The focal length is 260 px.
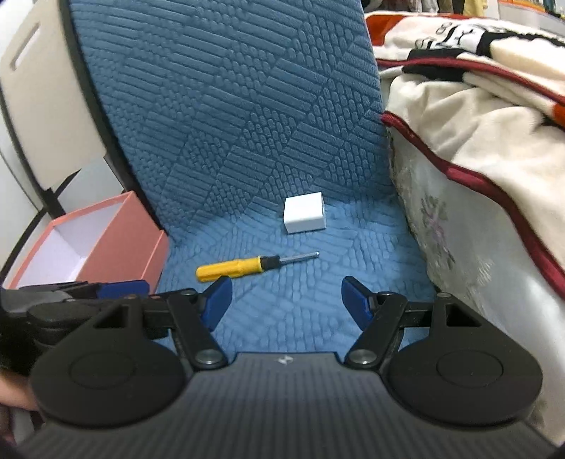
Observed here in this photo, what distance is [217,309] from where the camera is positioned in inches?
4.15

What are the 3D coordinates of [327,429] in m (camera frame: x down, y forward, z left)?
(0.039, 0.035, -0.007)

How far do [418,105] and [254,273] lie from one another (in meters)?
0.273

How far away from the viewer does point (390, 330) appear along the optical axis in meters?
0.067

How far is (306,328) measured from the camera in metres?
0.249

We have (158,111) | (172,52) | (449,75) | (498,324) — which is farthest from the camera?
(158,111)

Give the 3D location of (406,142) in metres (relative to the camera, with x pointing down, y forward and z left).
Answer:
(-0.083, 0.266, -0.137)

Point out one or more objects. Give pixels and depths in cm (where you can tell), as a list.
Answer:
- pale panel (39, 88)
- pink box (117, 244): 29.4 cm

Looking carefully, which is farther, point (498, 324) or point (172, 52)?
point (172, 52)

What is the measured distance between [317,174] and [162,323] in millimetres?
299

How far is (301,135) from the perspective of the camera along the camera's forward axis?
318 millimetres

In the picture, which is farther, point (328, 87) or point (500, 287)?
point (328, 87)

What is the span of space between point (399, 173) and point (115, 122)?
0.394 meters

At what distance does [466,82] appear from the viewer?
6.78 inches

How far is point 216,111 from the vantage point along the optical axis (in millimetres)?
301

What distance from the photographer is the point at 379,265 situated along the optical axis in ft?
0.919

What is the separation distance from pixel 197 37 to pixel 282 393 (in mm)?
333

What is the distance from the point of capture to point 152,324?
0.078 m
